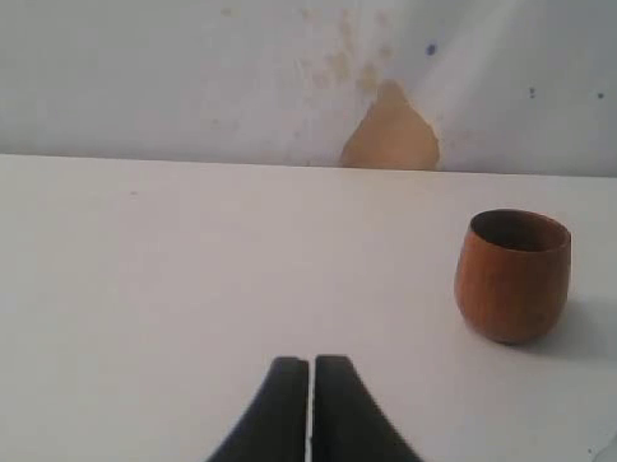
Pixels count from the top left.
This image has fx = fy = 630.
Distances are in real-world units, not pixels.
Going straight from point column 96, row 257 to point column 177, row 237 covers 7 centimetres.
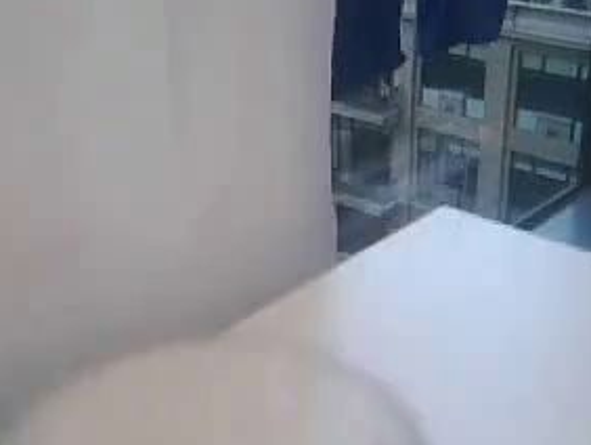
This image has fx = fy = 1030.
Going straight from point column 374, row 82 to point column 68, row 223 covers 97 centimetres.
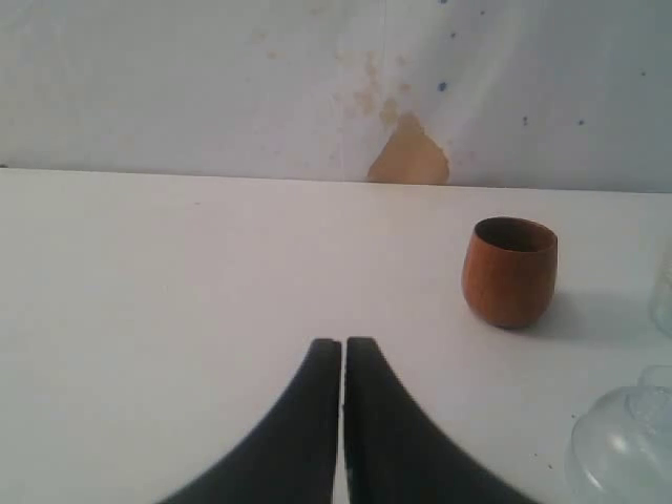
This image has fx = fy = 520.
Going straight from point column 29, row 355 to point column 522, row 47 covers 62 centimetres.
